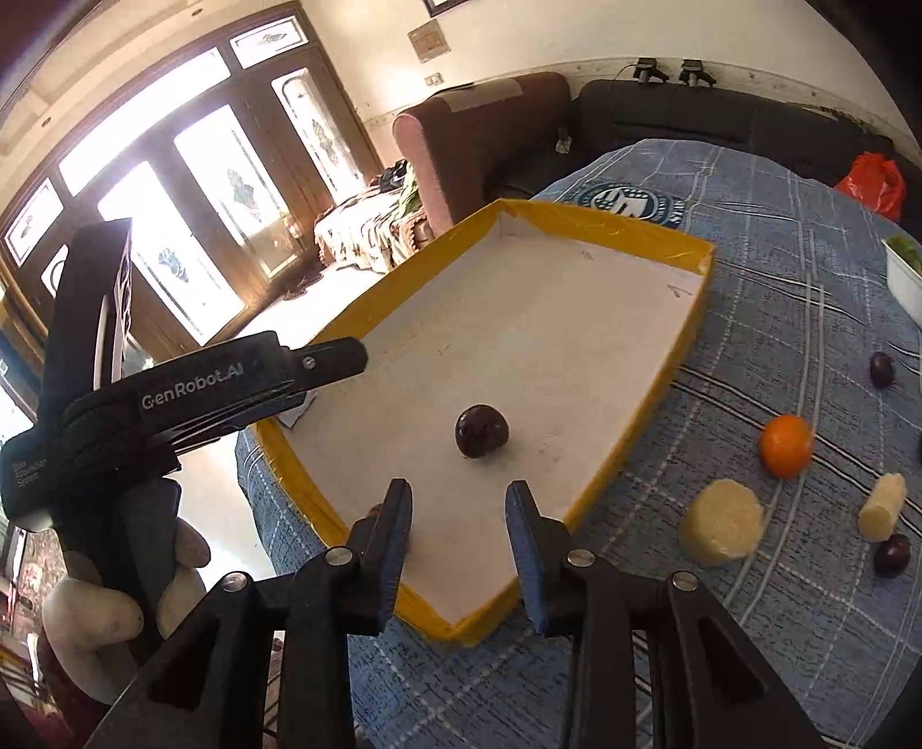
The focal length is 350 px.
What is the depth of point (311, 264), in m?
2.83
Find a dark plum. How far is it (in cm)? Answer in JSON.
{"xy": [482, 431], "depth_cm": 18.7}
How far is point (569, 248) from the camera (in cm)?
30.3
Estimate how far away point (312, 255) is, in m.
2.80
